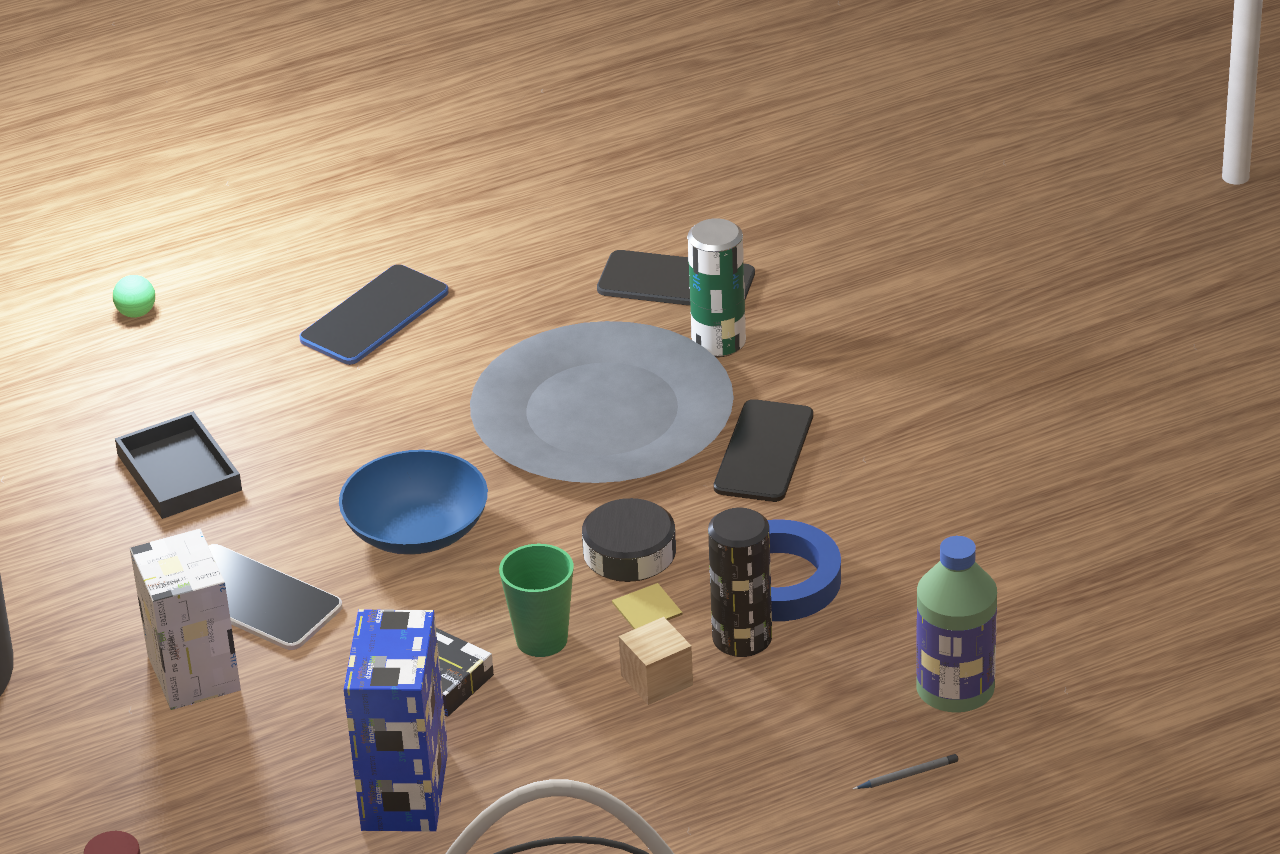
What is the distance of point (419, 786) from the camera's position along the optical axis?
2986mm

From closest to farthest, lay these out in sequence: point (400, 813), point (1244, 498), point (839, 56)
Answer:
point (400, 813), point (1244, 498), point (839, 56)

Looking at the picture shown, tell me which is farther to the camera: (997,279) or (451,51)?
(451,51)

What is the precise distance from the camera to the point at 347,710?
115.65 inches

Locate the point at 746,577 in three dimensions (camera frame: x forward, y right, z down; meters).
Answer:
(3.113, 0.092, 0.130)

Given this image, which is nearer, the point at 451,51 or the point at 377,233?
the point at 377,233

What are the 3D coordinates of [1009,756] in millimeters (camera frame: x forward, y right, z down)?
(3062, 314, 280)

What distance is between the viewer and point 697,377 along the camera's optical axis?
3479 millimetres

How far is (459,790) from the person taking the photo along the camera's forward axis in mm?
3057

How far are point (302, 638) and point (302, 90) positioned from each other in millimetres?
916

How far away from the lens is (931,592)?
10.003 ft

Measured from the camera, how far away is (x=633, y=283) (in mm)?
3610

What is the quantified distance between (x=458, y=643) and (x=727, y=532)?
26.3 cm

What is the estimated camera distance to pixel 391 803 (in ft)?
9.84

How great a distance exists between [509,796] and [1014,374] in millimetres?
1009

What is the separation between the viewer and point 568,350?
3.52 metres

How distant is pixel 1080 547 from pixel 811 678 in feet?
0.99
